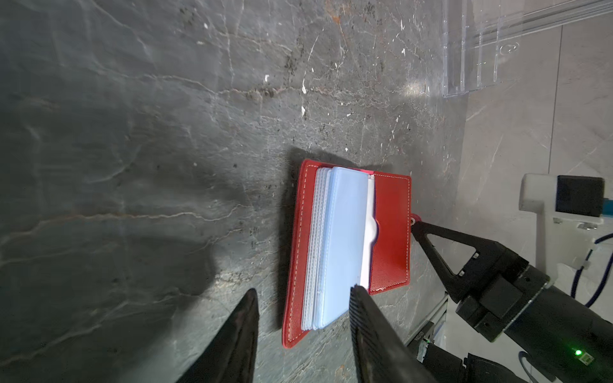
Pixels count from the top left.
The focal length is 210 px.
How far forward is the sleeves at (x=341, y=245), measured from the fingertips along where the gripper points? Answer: Approximately 0.041m.
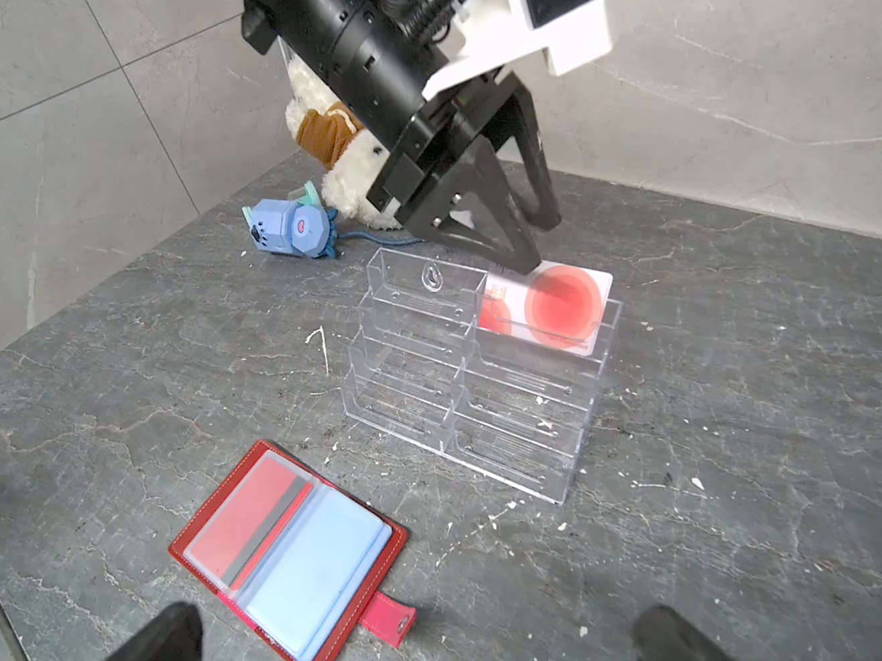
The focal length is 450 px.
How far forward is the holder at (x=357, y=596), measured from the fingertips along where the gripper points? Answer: Approximately 0.144m.
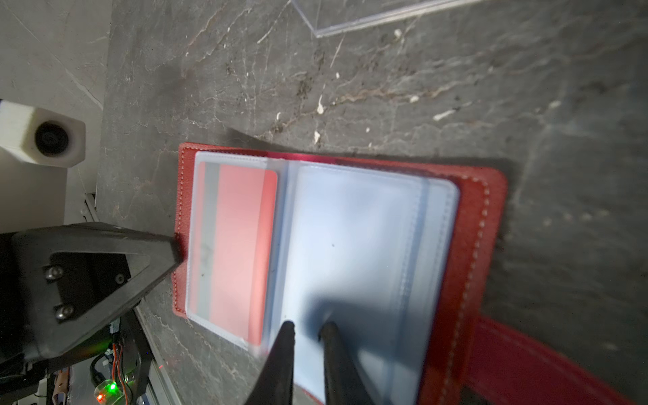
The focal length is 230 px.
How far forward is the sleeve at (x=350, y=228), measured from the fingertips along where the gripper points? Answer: Approximately 0.011m.
